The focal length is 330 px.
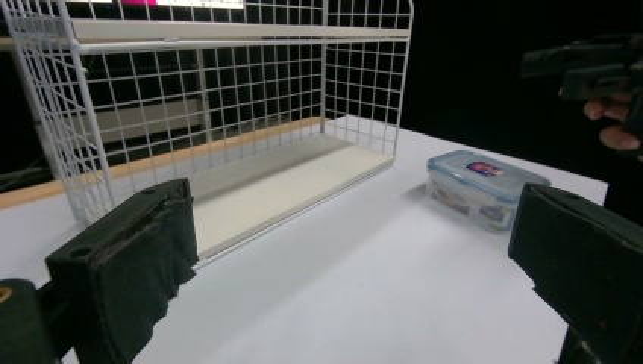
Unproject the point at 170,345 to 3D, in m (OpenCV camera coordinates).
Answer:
(-0.106, 0.114, 0.229)

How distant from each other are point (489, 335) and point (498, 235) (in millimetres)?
149

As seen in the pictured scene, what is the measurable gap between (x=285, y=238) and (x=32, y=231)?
0.862ft

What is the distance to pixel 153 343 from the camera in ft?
0.756

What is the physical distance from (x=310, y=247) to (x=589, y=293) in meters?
0.277

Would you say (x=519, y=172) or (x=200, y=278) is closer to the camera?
(x=200, y=278)

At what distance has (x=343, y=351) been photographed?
0.231 meters

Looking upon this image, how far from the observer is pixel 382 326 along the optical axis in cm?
25.0

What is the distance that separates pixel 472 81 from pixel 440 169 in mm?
549

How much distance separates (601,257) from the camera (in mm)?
66

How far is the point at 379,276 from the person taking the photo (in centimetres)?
30.0

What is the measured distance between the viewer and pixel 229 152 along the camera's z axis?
1.688 feet

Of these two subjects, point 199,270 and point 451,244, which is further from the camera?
point 451,244

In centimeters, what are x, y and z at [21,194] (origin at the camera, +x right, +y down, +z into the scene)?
(-36.7, 1.5, 40.1)

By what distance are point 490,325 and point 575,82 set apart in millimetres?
205

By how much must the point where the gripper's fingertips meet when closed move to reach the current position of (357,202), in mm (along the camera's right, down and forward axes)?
(36, 18, 306)

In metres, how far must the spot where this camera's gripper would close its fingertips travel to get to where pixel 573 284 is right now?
0.064

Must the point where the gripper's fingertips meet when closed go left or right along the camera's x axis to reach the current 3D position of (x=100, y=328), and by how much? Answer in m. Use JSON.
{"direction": "left", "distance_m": 0.049}

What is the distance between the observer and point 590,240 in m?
0.068

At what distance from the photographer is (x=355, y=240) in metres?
0.348

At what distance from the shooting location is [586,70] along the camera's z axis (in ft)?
0.870

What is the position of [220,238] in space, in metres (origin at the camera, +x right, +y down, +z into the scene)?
(-0.098, 0.055, 0.319)

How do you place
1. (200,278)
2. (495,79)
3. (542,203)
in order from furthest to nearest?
(495,79)
(200,278)
(542,203)

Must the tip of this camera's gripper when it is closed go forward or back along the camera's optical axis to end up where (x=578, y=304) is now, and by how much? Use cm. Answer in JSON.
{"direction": "back", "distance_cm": 4.2}

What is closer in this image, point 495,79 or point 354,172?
point 354,172

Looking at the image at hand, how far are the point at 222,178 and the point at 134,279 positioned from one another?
1.251 ft

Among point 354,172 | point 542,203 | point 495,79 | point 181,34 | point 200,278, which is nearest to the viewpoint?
point 542,203
